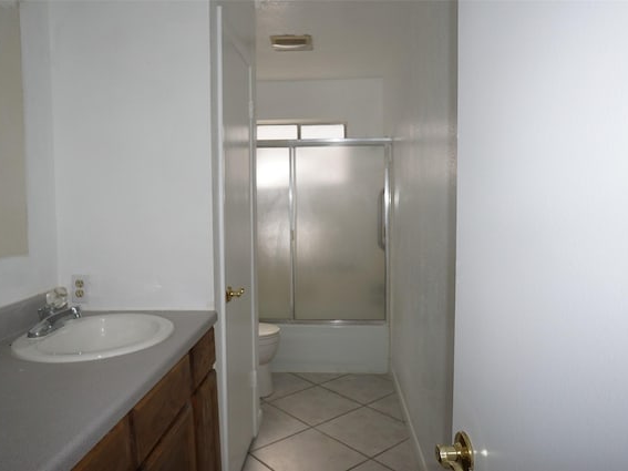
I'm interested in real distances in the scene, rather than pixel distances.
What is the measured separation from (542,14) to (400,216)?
96.2 inches

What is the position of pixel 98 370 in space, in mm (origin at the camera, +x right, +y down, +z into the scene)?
(-525, 328, 1069)

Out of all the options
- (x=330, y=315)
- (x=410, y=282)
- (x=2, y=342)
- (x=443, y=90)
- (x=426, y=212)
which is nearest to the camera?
(x=2, y=342)

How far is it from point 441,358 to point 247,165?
53.4 inches

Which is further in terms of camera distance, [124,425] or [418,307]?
[418,307]

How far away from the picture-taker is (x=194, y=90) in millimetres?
1701

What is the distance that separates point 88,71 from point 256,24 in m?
1.35

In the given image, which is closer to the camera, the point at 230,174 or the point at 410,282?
the point at 230,174

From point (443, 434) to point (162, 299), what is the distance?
120 cm

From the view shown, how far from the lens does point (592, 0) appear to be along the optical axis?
16.1 inches

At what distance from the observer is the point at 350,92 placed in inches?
158

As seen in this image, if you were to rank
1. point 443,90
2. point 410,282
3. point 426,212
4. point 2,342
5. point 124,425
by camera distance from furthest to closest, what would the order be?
point 410,282 > point 426,212 > point 443,90 > point 2,342 > point 124,425

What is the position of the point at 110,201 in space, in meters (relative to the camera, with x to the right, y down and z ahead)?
(-0.80, -0.13, 1.73)

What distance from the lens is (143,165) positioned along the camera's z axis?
1720 mm

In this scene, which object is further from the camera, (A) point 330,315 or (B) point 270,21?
(A) point 330,315

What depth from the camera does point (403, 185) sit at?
109 inches

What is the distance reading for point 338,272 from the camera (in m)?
3.64

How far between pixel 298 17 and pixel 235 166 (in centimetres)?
120

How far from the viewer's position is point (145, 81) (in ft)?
5.58

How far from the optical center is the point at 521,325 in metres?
0.54

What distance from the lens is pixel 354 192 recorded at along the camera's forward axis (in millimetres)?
3601

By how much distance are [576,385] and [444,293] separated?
1.23m

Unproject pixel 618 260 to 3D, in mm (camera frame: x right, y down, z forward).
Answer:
(258, 22, 383)
